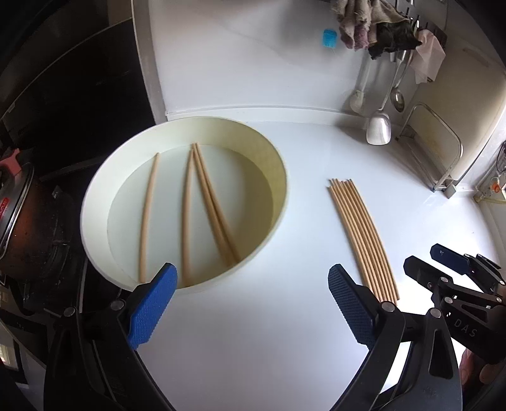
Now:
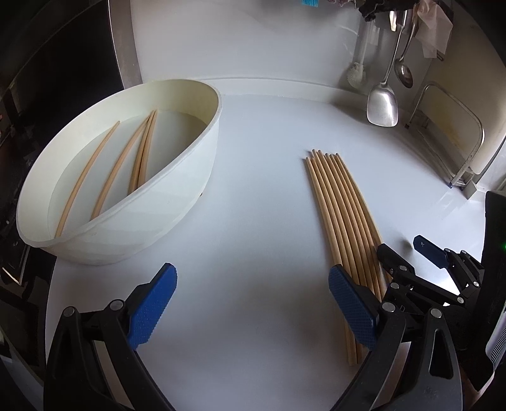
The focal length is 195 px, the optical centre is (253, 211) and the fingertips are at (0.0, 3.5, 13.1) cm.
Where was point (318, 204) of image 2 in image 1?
[344, 225]
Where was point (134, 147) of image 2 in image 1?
[194, 178]
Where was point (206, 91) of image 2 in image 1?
[249, 131]
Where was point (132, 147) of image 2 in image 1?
[192, 178]
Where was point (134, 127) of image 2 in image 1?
[181, 161]
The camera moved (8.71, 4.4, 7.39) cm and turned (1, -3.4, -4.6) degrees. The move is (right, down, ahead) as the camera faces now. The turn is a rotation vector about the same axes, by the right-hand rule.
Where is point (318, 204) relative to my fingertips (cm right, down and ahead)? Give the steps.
Same point in image 1: (344, 225)
Lens distortion: too large to triangulate
Estimated depth ~ 20.3 cm
Right of the camera ~ 7.1 cm
Down from the camera ~ -0.8 cm
From the fingertips = (right, down, depth) - fingertips = (7.1, -0.8, 20.3) - (0.0, 3.5, 13.1) = (7.1, -4.3, 7.2) cm
Between the fingers? no
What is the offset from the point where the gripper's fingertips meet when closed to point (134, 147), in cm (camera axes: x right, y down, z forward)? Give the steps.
Same point in image 1: (194, 178)
Lens distortion: too large to triangulate
Estimated depth ~ 21.2 cm
Right of the camera ~ -15.6 cm
Down from the camera ~ -8.5 cm
From the fingertips = (right, down, depth) - fingertips = (-15.6, -8.5, 21.2) - (0.0, 3.5, 13.1) = (-15.6, -12.0, 8.1) cm
Between the fingers? no
